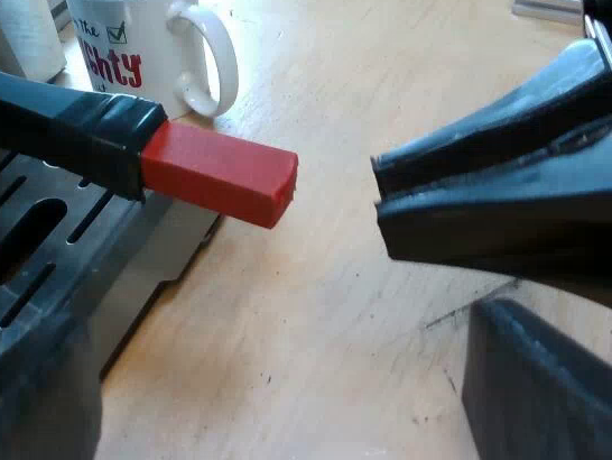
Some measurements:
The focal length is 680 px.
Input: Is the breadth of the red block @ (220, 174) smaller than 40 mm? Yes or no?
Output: yes
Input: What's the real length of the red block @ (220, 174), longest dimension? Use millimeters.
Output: 48 mm
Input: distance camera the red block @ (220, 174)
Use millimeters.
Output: 203 mm
